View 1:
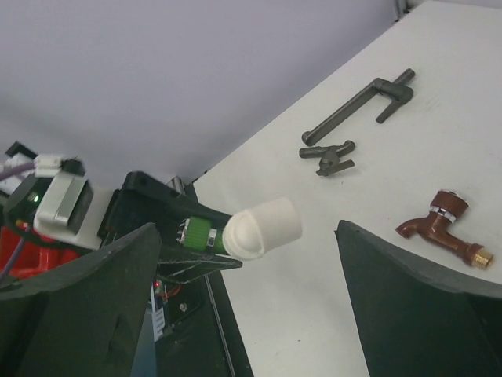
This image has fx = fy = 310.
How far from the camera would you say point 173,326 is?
0.540 m
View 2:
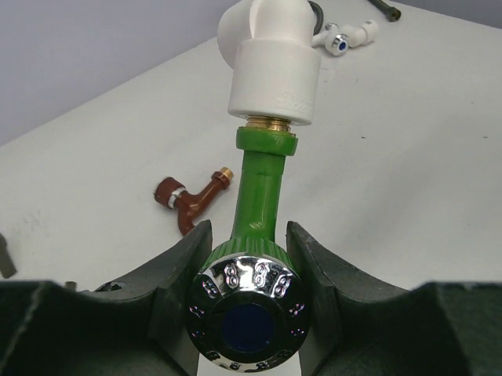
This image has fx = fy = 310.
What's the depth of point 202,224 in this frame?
0.139 m
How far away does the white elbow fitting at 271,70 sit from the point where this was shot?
0.118 m
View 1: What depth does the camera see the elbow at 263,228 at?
0.206 m
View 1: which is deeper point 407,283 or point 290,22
Point 290,22
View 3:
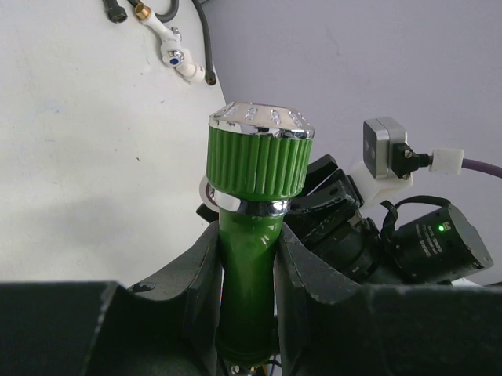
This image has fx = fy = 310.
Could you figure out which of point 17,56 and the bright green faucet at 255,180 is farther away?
Point 17,56
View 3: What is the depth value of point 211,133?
0.104 m
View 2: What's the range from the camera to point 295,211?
0.380 m
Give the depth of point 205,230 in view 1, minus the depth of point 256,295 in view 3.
0.182 m
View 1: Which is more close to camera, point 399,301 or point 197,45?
Point 399,301
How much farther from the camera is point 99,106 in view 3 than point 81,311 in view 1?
0.290 m
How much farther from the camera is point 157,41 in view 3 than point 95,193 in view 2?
0.092 m
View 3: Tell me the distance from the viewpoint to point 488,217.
0.665 m
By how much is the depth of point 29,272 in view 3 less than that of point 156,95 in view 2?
0.334 m
